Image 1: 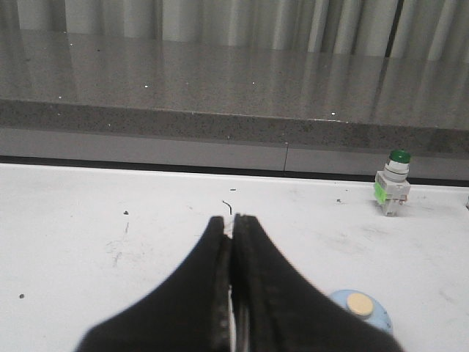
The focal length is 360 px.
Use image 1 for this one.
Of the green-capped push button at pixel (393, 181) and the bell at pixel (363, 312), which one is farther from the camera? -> The green-capped push button.
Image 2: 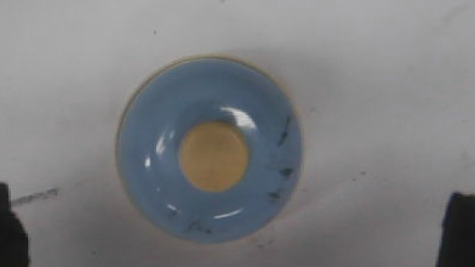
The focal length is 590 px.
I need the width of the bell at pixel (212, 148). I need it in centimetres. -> Approx. 5.6 cm.
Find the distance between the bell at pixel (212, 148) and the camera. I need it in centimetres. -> Approx. 16.8 cm.
